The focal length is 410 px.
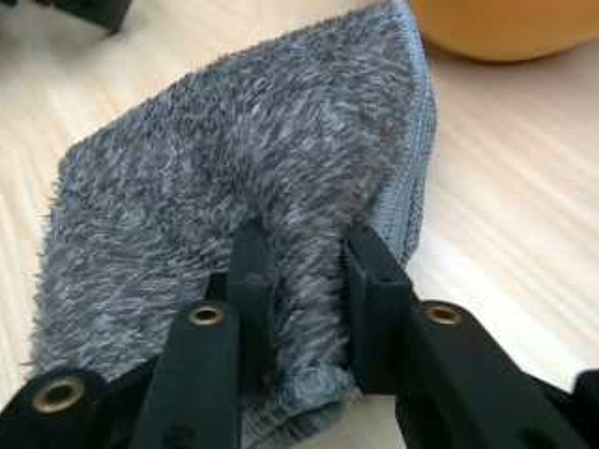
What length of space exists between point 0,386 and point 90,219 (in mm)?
67

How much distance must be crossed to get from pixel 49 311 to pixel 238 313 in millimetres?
84

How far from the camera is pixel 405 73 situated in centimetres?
12.1

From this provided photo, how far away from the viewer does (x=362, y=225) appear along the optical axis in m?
0.095

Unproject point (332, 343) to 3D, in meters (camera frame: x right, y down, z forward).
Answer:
(0.006, 0.023, 0.079)

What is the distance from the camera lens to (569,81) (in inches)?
8.77

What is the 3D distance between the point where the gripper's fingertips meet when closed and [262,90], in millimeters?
50

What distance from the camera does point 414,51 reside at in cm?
12.7

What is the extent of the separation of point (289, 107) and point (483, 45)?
5.52 inches

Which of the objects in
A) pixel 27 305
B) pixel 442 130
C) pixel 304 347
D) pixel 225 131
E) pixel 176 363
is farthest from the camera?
pixel 442 130

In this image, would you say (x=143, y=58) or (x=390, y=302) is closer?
(x=390, y=302)

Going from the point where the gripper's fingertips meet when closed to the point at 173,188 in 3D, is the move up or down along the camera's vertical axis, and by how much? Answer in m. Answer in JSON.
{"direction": "up", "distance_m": 0.019}

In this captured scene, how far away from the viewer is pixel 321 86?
0.377ft

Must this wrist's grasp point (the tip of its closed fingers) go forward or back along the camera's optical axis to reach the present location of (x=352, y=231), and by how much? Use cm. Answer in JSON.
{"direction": "back", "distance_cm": 2.1}

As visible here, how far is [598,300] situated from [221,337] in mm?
156

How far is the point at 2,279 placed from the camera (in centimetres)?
15.7

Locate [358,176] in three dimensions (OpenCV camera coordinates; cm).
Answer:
(1.3, -1.1, 9.6)

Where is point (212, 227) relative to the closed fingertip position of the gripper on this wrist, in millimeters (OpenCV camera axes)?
(-24, -6, 1)

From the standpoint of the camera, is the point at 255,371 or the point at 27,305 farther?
the point at 27,305

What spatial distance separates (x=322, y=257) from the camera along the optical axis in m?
0.085

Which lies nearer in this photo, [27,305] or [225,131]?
[225,131]

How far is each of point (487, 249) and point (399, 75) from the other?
8.6 centimetres

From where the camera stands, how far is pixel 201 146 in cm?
13.4

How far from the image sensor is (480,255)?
0.168m

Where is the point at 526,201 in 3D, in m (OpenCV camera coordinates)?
(0.097, -0.010, 0.182)

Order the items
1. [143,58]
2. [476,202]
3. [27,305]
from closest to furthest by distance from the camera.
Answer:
[27,305] → [476,202] → [143,58]
